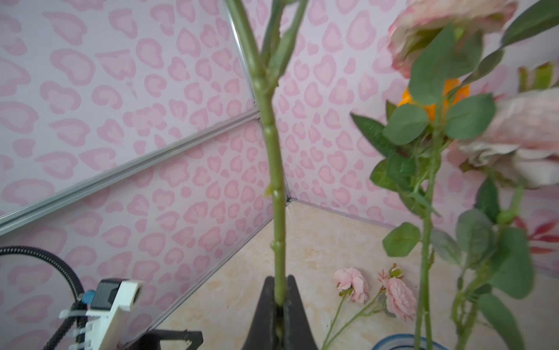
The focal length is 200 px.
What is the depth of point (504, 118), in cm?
12.9
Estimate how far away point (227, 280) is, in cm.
60.9
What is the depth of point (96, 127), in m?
0.484
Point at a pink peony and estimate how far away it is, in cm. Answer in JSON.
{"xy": [348, 277], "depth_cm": 45.5}
